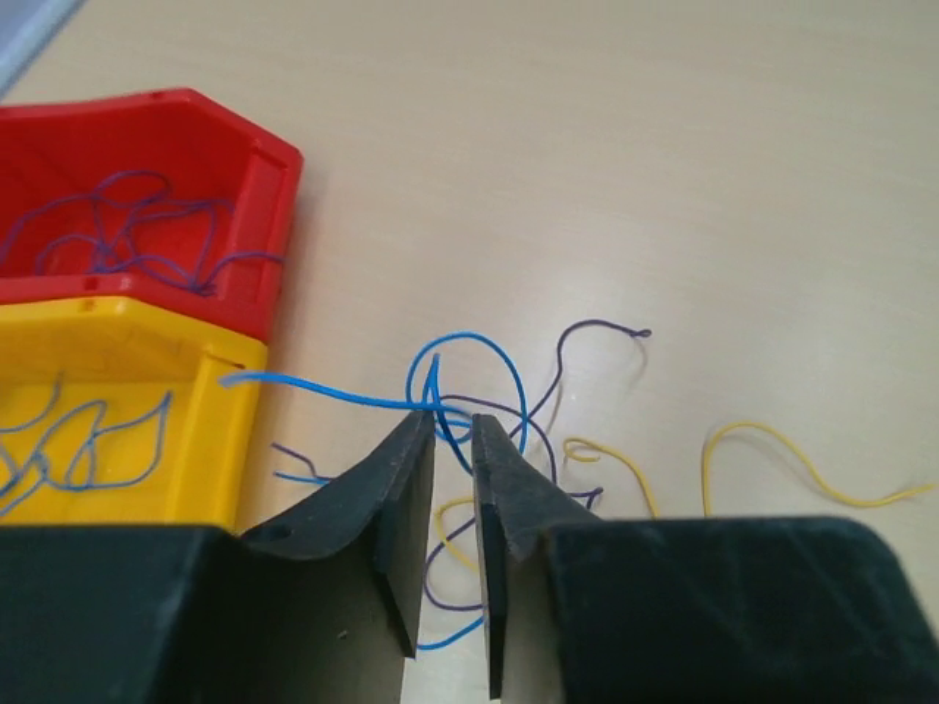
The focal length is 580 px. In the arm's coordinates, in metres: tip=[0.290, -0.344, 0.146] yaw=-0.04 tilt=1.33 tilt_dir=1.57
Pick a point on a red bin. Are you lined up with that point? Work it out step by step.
Red bin: at (170, 145)
Spot straight below the gripper: (505, 513)
Error right in the picture ≈ -0.173 m
Error up in the picture ≈ 0.191 m
Picture right, in the arm's axes = (cos(yaw), sin(yaw)) = (cos(-0.04), sin(-0.04)) = (0.999, -0.040)
Picture up, in the arm's axes = (-sin(yaw), cos(yaw)) = (0.040, 0.999)
Move = error right × picture right + error up × picture up = -0.173 × (0.999, -0.040) + 0.191 × (0.040, 0.999) = (-0.165, 0.198) m
New position = tip + move = (0.290, -0.344) + (-0.165, 0.198) = (0.125, -0.146) m
Length of the move = √((-0.165)² + 0.198²) = 0.258 m
Lined up (within 0.02 m)? 0.258 ≥ 0.02, so no
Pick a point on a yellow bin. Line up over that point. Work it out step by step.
Yellow bin: at (122, 431)
Spot straight below the gripper: (505, 513)
Error right in the picture ≈ -0.202 m
Error up in the picture ≈ 0.046 m
Picture right, in the arm's axes = (cos(yaw), sin(yaw)) = (cos(-0.04), sin(-0.04)) = (0.999, -0.040)
Picture up, in the arm's axes = (-sin(yaw), cos(yaw)) = (0.040, 0.999)
Move = error right × picture right + error up × picture up = -0.202 × (0.999, -0.040) + 0.046 × (0.040, 0.999) = (-0.200, 0.054) m
New position = tip + move = (0.290, -0.344) + (-0.200, 0.054) = (0.090, -0.290) m
Length of the move = √((-0.200)² + 0.054²) = 0.207 m
Already lined up (within 0.02 m)? 0.207 ≥ 0.02, so no
